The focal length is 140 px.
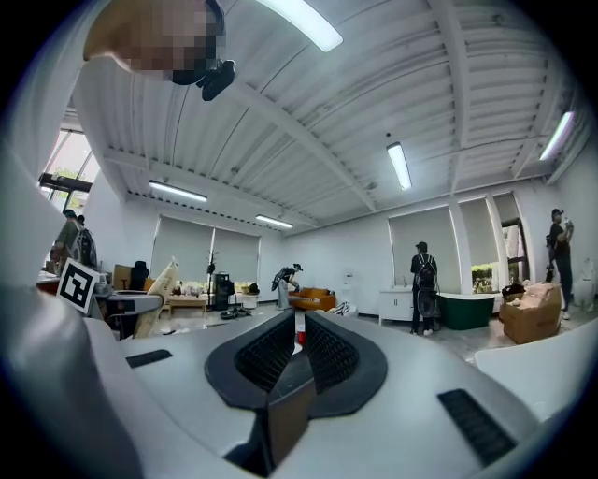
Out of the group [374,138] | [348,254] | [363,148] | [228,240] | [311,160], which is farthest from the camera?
[228,240]

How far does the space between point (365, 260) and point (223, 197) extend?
12.637 feet

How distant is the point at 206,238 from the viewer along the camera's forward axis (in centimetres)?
380.2

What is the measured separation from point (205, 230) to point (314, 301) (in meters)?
3.821

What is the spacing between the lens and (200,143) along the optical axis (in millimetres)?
1496

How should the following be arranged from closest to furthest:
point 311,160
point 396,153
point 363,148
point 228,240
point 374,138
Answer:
point 396,153, point 374,138, point 363,148, point 311,160, point 228,240

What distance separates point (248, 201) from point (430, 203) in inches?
166.24

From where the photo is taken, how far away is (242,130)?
4.667ft

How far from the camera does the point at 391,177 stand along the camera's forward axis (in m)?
2.236

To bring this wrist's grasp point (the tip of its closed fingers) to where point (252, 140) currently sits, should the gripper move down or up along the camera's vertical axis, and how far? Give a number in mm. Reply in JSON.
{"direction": "up", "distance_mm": 1380}

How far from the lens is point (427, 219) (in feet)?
8.607

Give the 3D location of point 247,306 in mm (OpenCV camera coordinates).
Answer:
(-1673, 2026, 3881)

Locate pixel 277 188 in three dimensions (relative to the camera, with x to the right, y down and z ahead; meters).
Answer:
(-0.493, -1.043, 2.742)

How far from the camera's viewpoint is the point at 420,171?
1952 mm

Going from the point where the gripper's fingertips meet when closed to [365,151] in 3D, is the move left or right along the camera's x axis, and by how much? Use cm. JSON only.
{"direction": "right", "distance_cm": 93.2}

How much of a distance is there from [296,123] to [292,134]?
168 mm

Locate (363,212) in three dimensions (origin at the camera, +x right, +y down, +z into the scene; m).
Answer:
(1.590, -0.704, 3.473)

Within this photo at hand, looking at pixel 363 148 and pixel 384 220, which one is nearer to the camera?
pixel 363 148

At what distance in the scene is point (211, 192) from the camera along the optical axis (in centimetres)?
272.8

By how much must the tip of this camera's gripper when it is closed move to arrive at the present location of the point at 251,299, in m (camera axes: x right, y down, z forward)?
(-1.540, 1.794, 3.884)

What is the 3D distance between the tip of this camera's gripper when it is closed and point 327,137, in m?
2.047

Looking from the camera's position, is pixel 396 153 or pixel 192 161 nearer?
pixel 396 153

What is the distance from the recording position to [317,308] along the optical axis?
338.5 centimetres

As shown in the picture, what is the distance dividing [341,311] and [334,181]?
8.210 ft

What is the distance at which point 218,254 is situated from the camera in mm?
3983

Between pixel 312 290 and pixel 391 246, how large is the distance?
8.188ft

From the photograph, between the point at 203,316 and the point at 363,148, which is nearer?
the point at 363,148
